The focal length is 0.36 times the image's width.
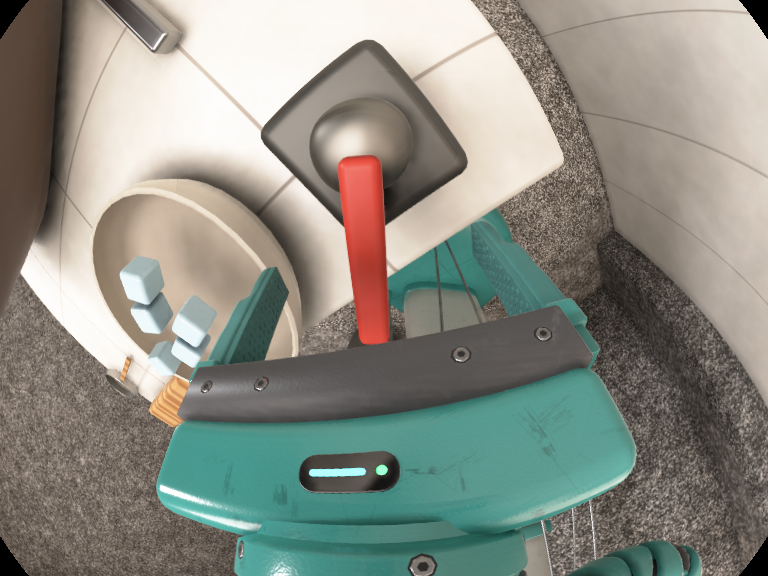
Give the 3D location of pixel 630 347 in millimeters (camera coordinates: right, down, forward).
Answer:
(1179, 285, 924)

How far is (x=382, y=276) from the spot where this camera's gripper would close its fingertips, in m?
0.012

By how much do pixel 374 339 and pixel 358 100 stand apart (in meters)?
0.137

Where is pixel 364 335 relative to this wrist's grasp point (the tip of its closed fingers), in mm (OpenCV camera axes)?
(-7, 46, 21)

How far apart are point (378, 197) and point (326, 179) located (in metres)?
0.029

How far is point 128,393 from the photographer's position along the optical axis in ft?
1.699

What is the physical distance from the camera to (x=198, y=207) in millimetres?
176

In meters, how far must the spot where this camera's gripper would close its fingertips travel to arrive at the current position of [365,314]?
0.034

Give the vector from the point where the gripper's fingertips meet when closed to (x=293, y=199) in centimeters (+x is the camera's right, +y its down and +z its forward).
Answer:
(-8.2, -6.9, 9.6)

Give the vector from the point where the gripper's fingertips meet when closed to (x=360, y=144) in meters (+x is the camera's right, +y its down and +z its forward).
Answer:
(-0.005, -0.048, -0.040)

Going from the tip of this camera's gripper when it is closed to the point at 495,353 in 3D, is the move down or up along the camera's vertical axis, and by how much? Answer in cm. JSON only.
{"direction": "down", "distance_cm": 3.1}

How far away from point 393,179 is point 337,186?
1.10 inches

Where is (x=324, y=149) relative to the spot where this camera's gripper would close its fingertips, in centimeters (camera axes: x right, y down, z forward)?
(-2.2, -4.8, -3.7)

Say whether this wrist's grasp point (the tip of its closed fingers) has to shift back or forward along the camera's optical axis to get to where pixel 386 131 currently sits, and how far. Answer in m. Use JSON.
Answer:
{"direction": "back", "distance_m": 0.042}

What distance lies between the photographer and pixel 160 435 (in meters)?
1.540

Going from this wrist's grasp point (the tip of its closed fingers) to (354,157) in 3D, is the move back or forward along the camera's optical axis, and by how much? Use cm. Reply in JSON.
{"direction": "back", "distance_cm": 4.0}

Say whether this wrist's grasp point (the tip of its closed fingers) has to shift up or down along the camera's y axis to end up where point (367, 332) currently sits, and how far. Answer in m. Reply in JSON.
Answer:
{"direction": "down", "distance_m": 0.044}

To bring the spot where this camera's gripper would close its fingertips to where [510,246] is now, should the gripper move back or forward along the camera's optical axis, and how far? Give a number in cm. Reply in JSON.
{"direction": "back", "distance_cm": 3.9}

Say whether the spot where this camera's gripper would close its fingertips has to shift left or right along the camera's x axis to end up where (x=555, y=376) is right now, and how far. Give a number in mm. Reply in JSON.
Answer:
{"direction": "right", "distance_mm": 42}

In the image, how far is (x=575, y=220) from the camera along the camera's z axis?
1.012 metres
